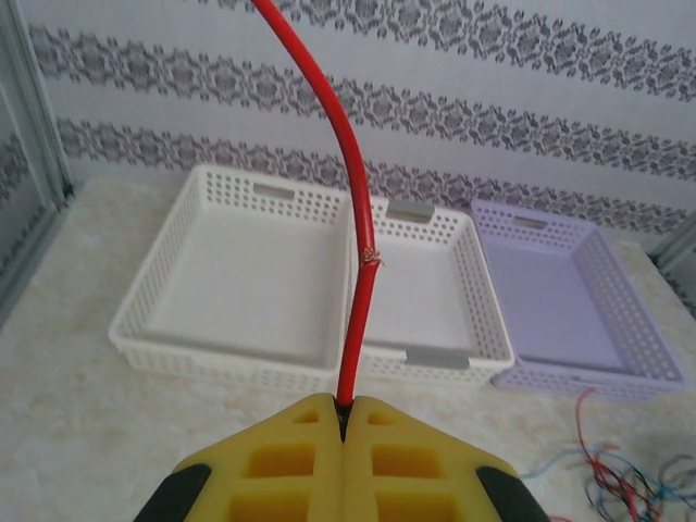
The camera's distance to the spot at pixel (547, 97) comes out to six hundred sixty-seven millimetres.
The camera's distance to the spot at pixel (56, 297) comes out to five hundred fifty-seven millimetres.
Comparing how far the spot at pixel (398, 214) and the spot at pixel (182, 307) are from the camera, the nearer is the spot at pixel (182, 307).
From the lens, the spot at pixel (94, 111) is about six hundred forty-two millimetres away.
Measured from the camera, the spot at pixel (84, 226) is six hundred forty-six millimetres away.
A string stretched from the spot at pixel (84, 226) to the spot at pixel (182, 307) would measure two hundred nineteen millimetres.
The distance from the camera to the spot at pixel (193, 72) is six hundred nine millimetres.
